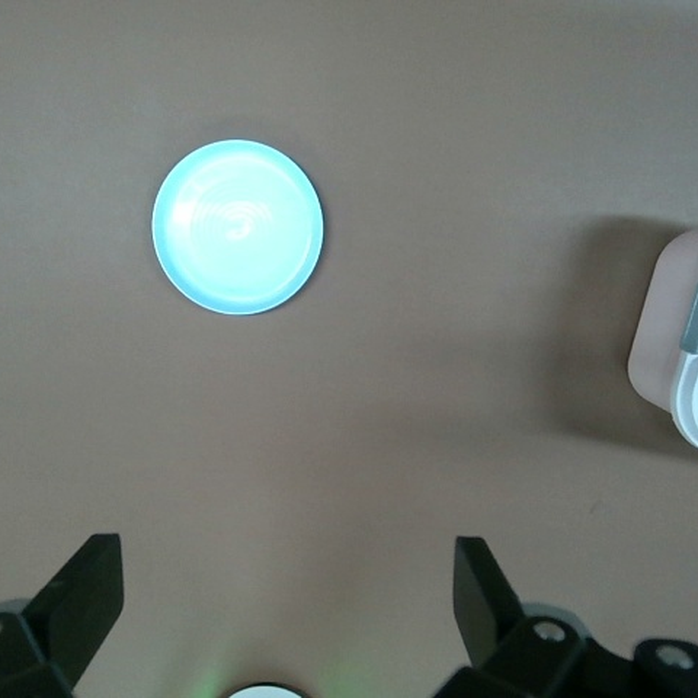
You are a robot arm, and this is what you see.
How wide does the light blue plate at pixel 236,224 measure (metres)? 0.184 meters
